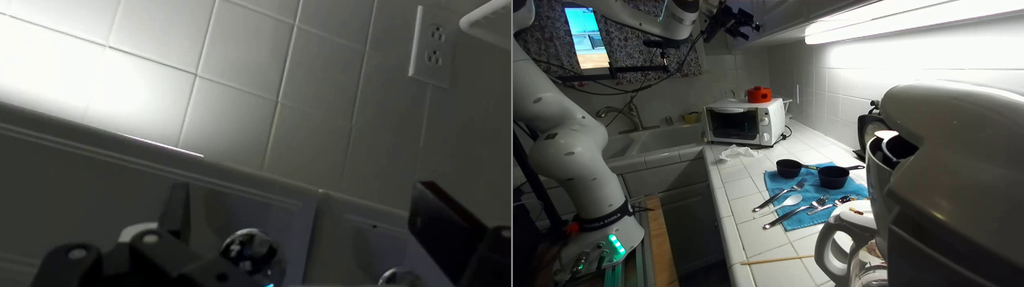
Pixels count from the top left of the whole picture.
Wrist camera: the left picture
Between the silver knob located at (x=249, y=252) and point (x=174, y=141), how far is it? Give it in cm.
32.4 cm.
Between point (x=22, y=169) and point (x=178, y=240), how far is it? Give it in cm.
8.8 cm.
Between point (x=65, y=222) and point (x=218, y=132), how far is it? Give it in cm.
34.1 cm.
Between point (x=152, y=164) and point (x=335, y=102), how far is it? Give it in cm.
41.3 cm.
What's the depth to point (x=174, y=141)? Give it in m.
0.482 m.
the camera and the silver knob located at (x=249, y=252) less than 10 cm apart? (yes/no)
No.
